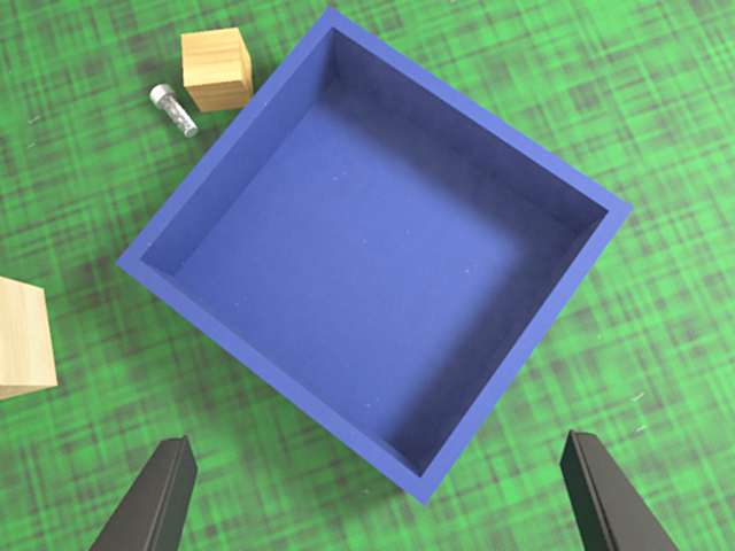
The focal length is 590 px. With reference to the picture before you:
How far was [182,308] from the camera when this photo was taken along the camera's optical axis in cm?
25.8

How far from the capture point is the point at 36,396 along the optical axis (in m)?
0.299

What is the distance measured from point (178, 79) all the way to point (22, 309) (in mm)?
146

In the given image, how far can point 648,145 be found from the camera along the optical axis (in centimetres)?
31.3

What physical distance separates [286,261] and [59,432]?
0.463 ft

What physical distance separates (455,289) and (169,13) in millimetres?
225

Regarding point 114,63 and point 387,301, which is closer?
point 387,301

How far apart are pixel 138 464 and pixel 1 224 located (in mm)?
148

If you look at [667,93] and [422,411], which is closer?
[422,411]

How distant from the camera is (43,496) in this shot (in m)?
0.290

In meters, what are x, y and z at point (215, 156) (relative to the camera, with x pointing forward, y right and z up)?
(0.271, -0.069, 0.054)

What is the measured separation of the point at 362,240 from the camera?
12.03 inches

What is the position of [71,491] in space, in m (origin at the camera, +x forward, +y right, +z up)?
(0.290, -0.144, -0.106)

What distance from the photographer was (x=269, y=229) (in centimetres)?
30.8

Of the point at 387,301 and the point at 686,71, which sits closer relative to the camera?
the point at 387,301

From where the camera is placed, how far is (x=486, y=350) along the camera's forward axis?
0.293 meters

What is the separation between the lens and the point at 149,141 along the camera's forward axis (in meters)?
0.323
